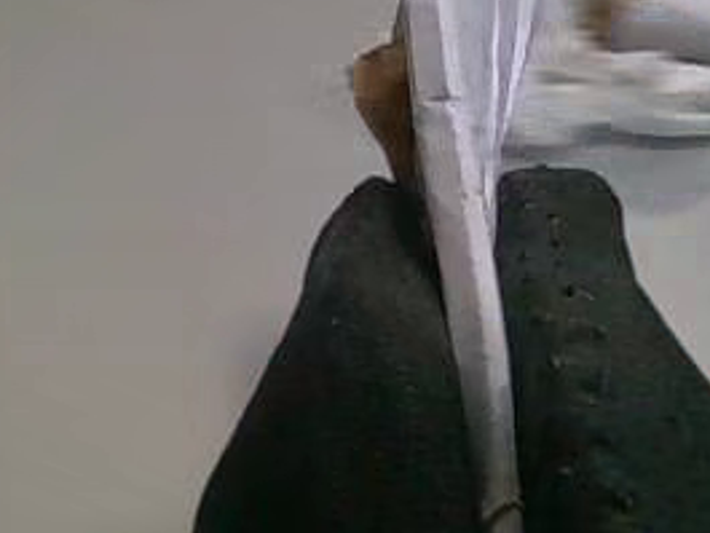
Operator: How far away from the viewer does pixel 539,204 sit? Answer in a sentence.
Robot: Pixel 539,204 appears at a camera distance of 84 mm.
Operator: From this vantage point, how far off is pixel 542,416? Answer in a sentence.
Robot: From where the picture was taken, pixel 542,416 is about 67 mm away.
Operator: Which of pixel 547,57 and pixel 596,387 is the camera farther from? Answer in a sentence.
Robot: As for pixel 547,57 and pixel 596,387, the farther away is pixel 547,57.
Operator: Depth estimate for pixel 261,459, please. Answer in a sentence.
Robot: Pixel 261,459 is at a depth of 66 mm.
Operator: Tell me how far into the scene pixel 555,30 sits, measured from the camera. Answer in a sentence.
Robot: From the viewpoint of this photo, pixel 555,30 is 301 mm away.
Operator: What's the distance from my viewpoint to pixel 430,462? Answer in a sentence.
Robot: In this image, the depth of pixel 430,462 is roughly 64 mm.
